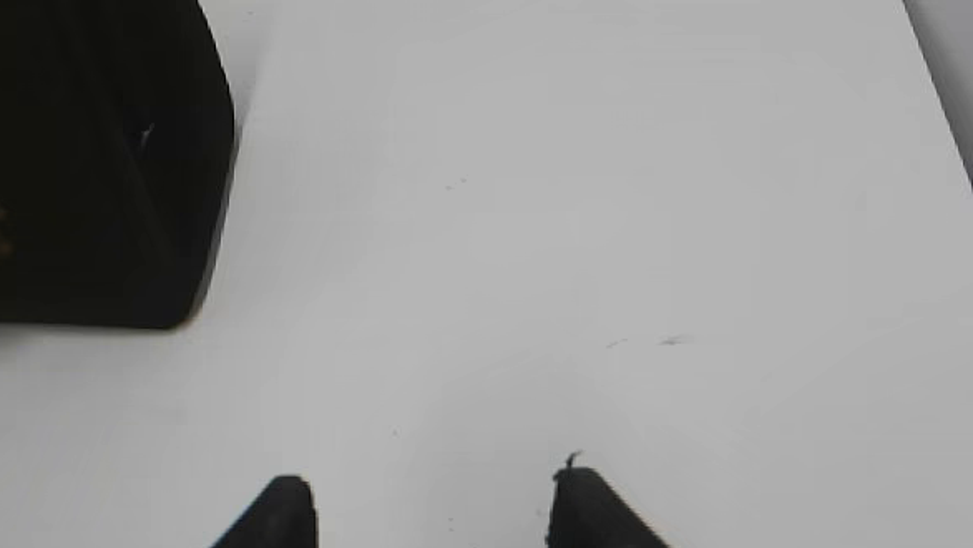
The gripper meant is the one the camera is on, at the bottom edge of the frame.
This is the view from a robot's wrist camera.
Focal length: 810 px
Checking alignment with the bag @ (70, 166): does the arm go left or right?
Looks like left.

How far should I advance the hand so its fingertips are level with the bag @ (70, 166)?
The bag @ (70, 166): 23.4 centimetres.

